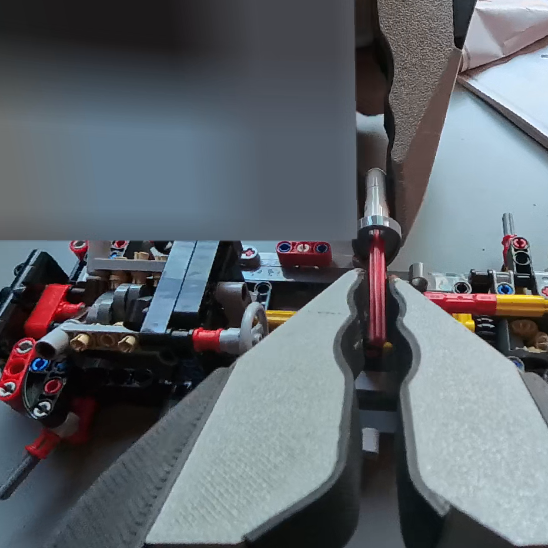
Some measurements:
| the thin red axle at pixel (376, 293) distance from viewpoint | 13cm. |
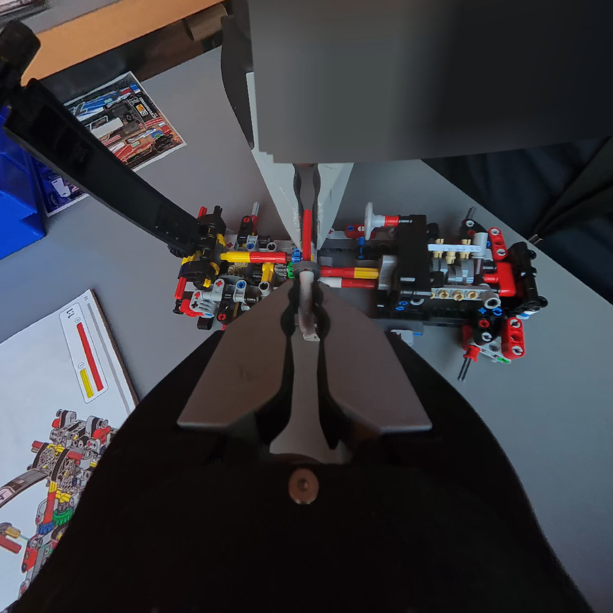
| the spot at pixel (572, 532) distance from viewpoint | 13cm. |
